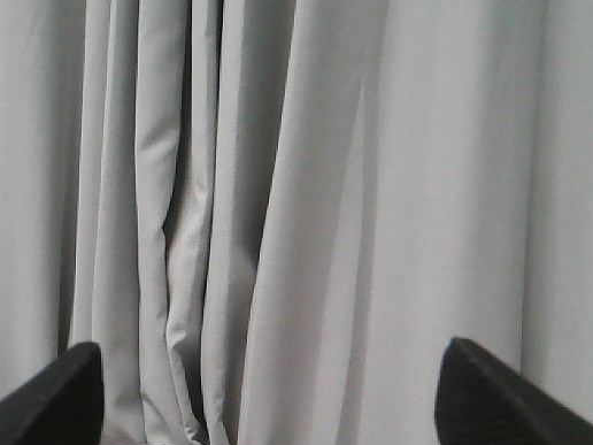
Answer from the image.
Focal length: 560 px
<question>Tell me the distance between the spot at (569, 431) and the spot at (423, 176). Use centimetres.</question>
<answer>52.2</answer>
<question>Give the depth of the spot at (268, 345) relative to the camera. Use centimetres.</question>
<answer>60.4</answer>
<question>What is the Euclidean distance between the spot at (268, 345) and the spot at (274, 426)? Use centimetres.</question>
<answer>9.3</answer>
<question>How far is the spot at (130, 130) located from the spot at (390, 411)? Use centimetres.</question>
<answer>41.8</answer>
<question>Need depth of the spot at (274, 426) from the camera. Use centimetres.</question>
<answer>61.9</answer>
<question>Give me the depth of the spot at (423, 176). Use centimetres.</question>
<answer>58.8</answer>
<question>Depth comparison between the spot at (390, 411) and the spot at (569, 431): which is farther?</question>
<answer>spot at (390, 411)</answer>
